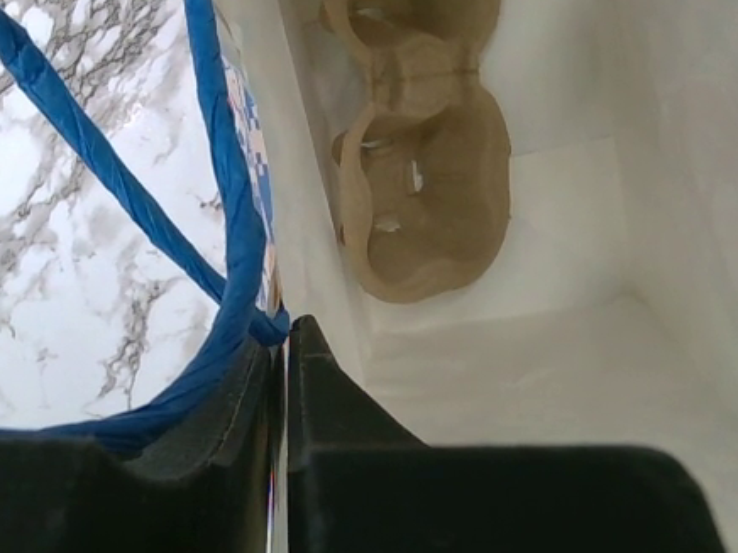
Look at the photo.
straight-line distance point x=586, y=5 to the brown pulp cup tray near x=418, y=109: 11 cm
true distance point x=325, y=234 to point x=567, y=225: 14 cm
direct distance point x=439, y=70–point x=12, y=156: 28 cm
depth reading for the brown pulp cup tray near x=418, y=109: 31 cm
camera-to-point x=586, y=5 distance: 34 cm
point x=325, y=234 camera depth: 31 cm
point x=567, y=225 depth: 38 cm
